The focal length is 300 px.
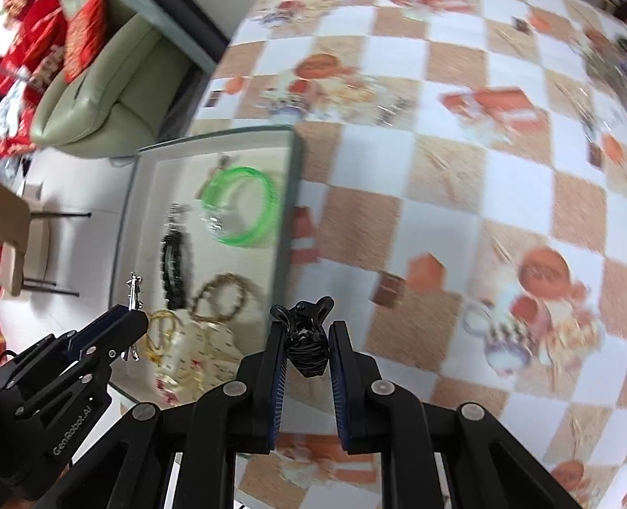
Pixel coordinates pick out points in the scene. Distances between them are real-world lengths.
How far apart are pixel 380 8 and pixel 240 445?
41.3cm

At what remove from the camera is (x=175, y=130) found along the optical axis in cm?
111.6

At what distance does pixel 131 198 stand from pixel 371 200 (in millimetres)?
271

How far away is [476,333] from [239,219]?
0.23 metres

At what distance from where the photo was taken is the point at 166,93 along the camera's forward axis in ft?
2.93

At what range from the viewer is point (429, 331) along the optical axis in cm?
21.4

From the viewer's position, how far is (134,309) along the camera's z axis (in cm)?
17.9

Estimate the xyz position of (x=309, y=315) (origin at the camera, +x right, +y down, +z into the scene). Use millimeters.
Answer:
(-2, 25, 120)

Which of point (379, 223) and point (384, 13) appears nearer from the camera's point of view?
point (379, 223)

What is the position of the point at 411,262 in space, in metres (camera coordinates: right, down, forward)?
(0.077, 0.006, 0.226)

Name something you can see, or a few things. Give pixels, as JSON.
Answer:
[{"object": "chair", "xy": [7, 226]}, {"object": "brown beaded bracelet", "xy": [221, 296]}, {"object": "silver clip", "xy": [134, 291]}]

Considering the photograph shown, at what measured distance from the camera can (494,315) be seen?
198 mm

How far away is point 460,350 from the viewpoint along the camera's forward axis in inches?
7.98

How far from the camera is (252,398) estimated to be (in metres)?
0.07

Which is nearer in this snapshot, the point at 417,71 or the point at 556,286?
the point at 556,286

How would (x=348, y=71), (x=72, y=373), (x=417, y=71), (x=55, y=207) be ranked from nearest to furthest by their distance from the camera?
(x=72, y=373)
(x=417, y=71)
(x=348, y=71)
(x=55, y=207)

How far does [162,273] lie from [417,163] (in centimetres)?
26.9

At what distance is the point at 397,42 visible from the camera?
255 mm
